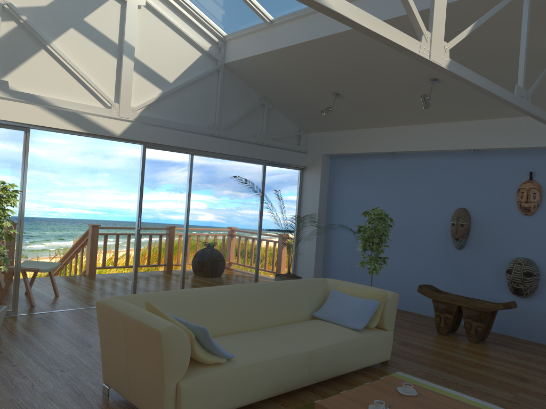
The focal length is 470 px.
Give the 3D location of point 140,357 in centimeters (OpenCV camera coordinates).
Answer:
(-78, 90, 278)

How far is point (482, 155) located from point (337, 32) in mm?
2423

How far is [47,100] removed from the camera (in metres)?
5.02

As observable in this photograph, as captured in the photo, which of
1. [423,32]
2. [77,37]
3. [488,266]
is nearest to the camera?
[423,32]

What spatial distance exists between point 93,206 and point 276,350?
382 inches

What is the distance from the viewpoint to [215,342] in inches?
120

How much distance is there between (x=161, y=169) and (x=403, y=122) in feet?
10.8

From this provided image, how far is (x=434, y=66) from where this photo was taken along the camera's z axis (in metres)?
2.75

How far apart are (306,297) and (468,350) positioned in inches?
74.8

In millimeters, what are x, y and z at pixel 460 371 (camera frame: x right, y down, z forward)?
(1654, 1476, 4161)

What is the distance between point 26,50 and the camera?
16.1ft

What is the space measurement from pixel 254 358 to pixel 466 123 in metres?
4.26

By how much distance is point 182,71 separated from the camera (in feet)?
20.3

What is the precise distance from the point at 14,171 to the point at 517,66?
520 centimetres

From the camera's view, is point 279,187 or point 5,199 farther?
point 279,187

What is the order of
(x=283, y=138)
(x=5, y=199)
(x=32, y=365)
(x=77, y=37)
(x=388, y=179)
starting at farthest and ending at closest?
1. (x=283, y=138)
2. (x=388, y=179)
3. (x=77, y=37)
4. (x=5, y=199)
5. (x=32, y=365)

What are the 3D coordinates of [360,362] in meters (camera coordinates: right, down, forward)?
(0.70, 1.27, 3.80)

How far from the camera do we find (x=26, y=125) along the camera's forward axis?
4.88 m

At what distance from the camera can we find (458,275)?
605cm

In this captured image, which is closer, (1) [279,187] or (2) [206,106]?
(2) [206,106]

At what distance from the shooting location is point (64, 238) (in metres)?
11.5

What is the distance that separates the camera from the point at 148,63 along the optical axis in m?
5.85
